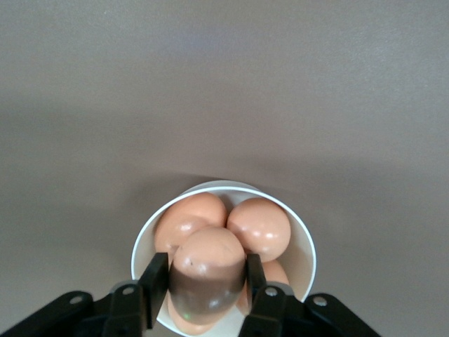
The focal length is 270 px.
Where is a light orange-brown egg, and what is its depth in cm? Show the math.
Location: (257, 221)
Opposite edges: (242, 202), (282, 253)
Apparent size = sqrt((282 - 242)^2 + (253 - 202)^2) = 65 px
Real size: about 4.1 cm
Distance from the camera = focal length * real size / apparent size = 270 * 4.1 / 65 = 17.0 cm
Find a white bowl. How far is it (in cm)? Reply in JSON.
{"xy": [298, 259], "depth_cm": 18.8}
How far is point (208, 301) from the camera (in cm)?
13.5
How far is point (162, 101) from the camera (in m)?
0.19
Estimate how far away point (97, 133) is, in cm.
19.3
